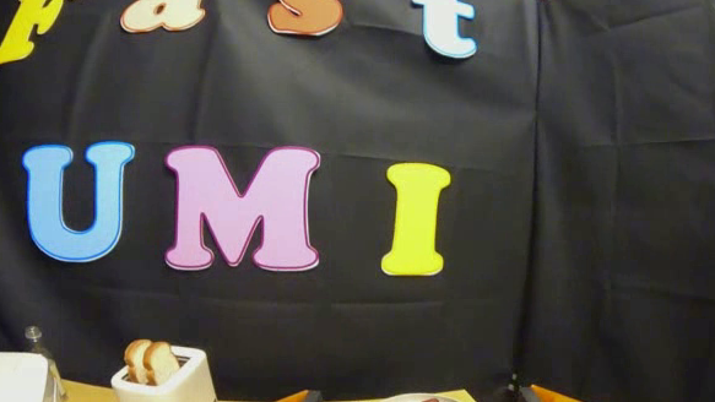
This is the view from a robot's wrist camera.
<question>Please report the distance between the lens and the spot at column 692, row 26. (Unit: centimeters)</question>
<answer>54.9 cm</answer>
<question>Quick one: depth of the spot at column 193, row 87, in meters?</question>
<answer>0.868 m</answer>
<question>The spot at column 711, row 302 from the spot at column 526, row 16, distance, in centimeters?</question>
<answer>107.2 cm</answer>
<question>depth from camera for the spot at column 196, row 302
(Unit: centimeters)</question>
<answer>84.1 cm</answer>
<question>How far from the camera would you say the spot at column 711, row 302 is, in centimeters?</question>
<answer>49.9 cm</answer>
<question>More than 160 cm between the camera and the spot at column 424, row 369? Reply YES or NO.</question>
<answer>NO</answer>
